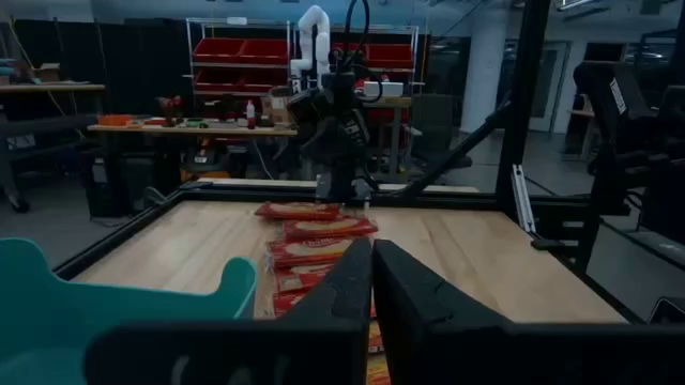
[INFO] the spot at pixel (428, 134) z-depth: 337.0 centimeters.
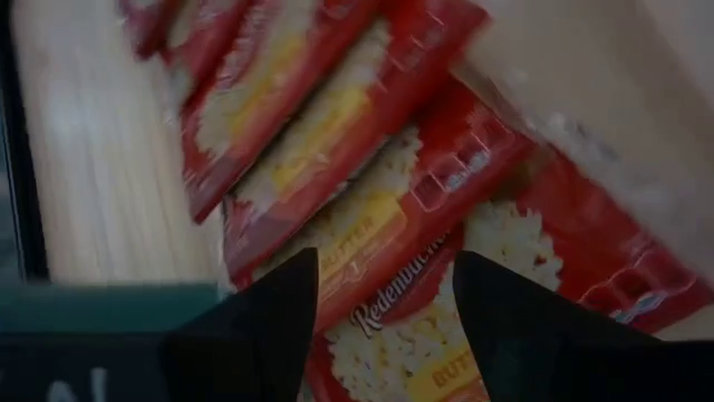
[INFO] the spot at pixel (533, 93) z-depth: 14.4 centimeters.
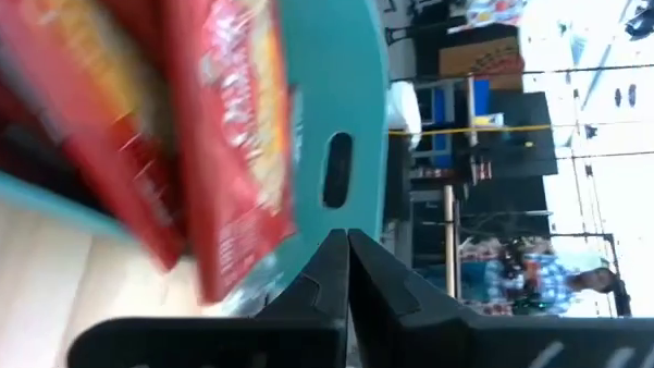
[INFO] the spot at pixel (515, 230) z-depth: 260.6 centimeters.
